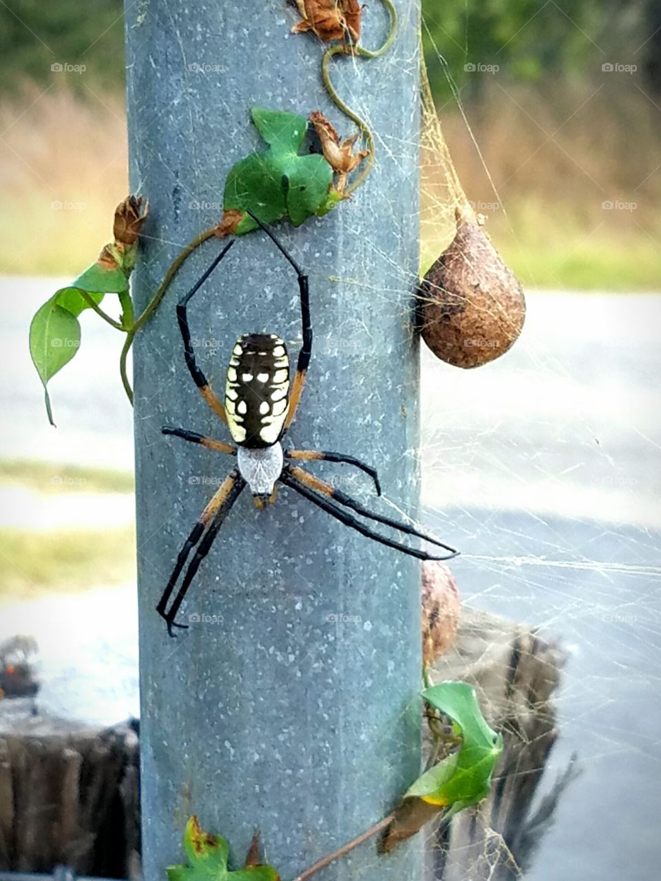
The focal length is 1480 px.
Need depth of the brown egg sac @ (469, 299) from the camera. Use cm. 24.4
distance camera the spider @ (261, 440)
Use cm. 22.5
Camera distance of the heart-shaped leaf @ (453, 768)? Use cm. 24.6
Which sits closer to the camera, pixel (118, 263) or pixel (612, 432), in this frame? pixel (118, 263)
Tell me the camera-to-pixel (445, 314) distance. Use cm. 24.5
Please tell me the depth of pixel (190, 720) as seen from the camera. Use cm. 24.5
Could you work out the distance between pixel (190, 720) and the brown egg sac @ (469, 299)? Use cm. 8.4
